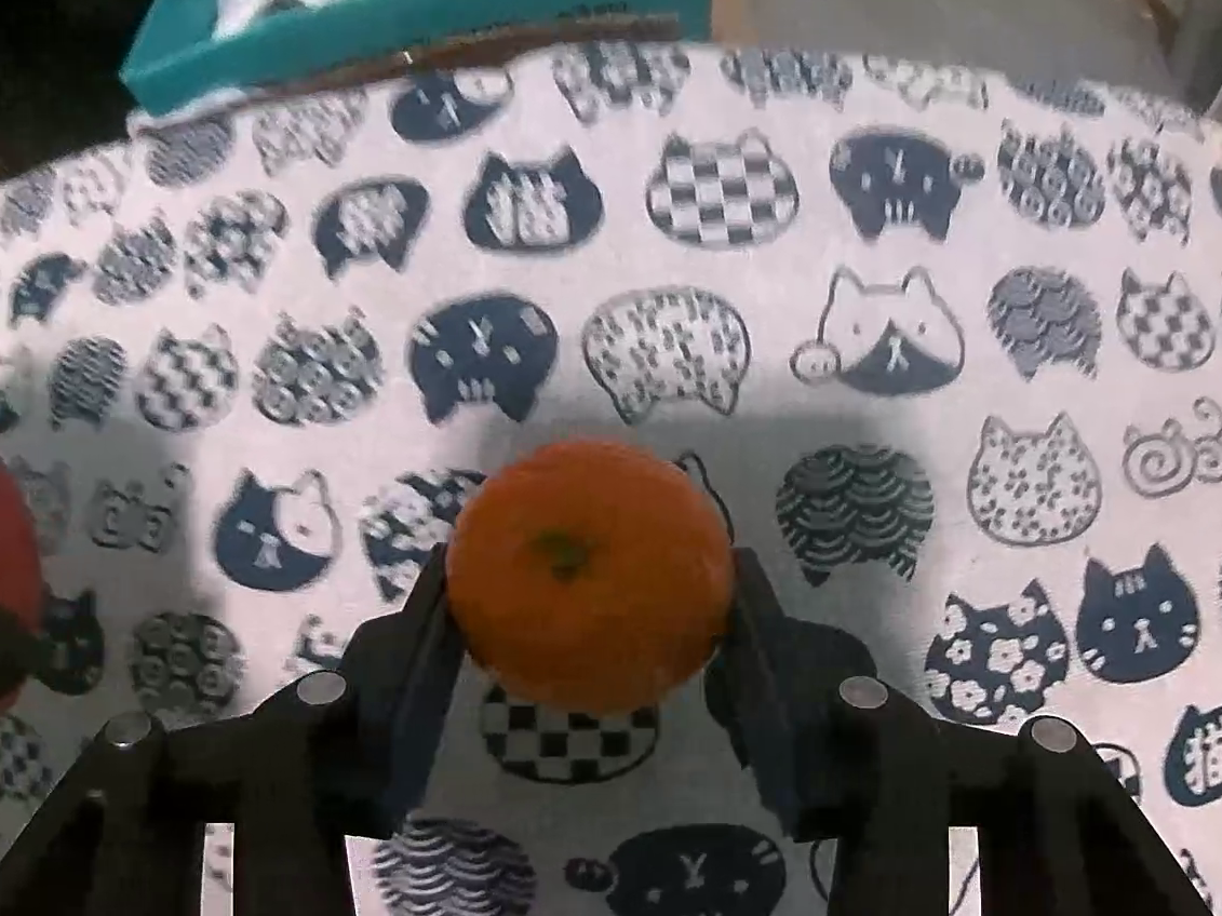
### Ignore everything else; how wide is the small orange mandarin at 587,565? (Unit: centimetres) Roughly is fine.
4 centimetres

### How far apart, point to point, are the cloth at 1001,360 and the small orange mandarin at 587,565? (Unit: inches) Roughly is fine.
5 inches

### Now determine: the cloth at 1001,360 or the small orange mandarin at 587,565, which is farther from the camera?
the cloth

